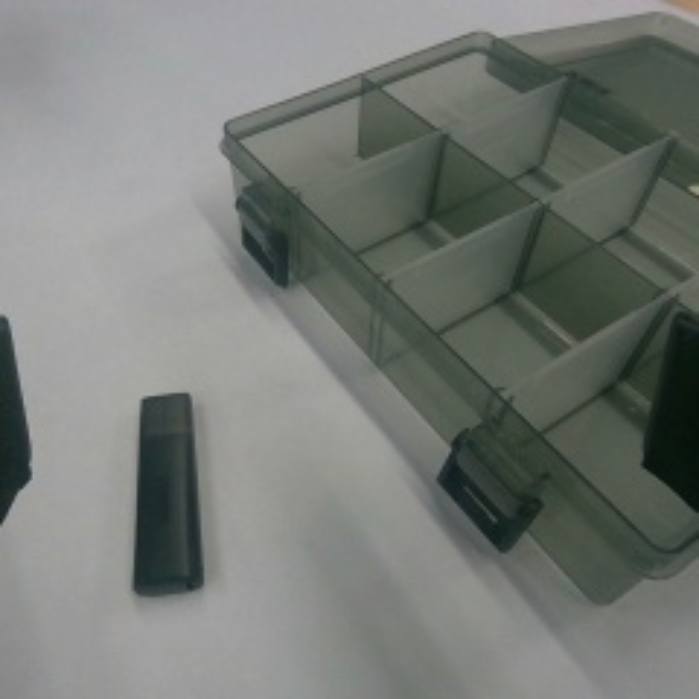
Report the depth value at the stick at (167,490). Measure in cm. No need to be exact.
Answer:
Estimated at 18 cm.
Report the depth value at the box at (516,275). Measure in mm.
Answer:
Roughly 222 mm.
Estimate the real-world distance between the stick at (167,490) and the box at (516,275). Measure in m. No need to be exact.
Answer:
Roughly 0.14 m in a straight line.
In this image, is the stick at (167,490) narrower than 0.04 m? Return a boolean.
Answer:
True
